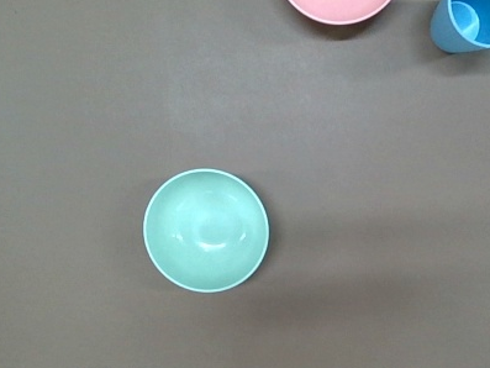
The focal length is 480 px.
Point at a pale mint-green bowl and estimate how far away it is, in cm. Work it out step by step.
Pixel: (206, 230)
Endpoints: (143, 230), (269, 230)
Span in pixels = 269 - 143 = 126 px
True span ≈ 13.7 cm
Depth = focal length · true span / span in pixels = 480 · 13.7 / 126 = 52.2 cm
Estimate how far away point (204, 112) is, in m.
0.546
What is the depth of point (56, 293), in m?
0.576
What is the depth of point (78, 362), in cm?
58.8
